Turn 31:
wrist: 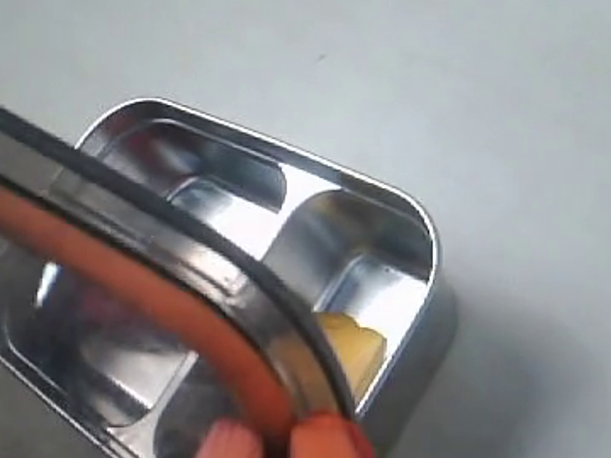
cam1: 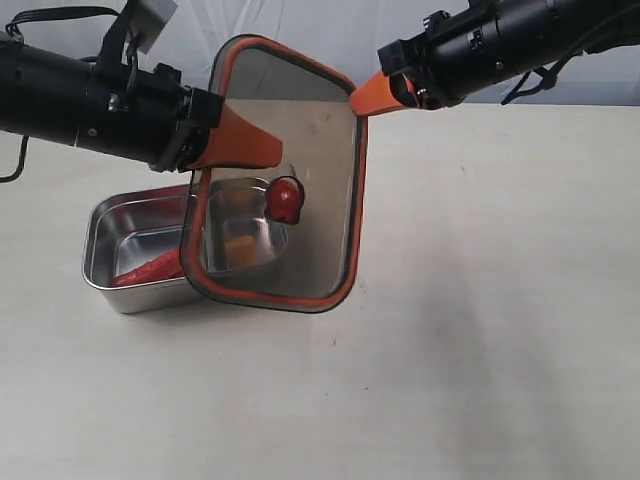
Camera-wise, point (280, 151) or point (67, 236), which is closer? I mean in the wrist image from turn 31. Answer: point (67, 236)
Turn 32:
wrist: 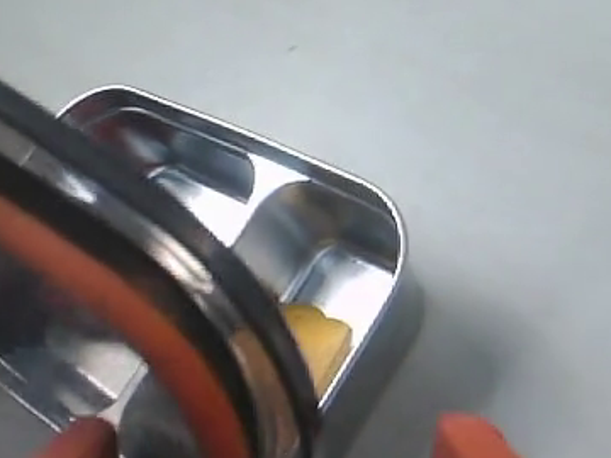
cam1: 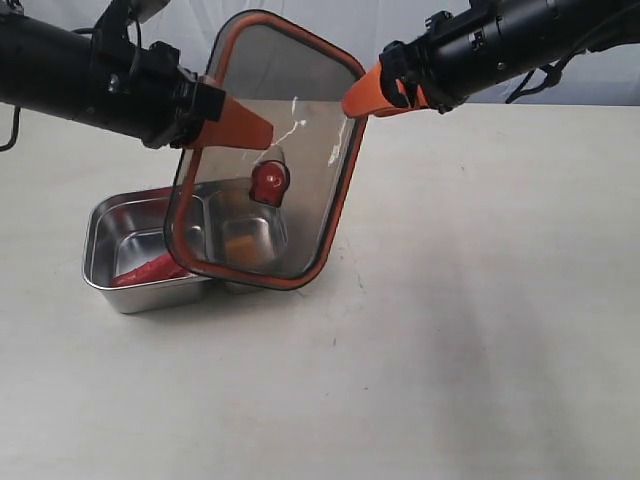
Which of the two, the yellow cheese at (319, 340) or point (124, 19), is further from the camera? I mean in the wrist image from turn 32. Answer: point (124, 19)
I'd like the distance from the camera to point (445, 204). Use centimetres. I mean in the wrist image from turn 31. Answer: 39
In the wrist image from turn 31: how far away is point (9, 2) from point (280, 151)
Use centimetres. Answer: 40
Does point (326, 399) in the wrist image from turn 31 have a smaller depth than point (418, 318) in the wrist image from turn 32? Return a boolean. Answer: True
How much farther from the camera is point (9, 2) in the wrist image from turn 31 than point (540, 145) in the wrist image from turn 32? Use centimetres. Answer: 28
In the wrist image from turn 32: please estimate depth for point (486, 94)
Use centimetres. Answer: 41
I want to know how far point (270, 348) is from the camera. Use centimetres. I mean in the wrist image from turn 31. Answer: 11
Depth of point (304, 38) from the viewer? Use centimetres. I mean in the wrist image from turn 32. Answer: 48
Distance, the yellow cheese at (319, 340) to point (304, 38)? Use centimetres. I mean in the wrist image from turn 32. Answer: 20
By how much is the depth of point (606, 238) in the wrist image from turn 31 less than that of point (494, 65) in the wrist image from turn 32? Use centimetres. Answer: 6
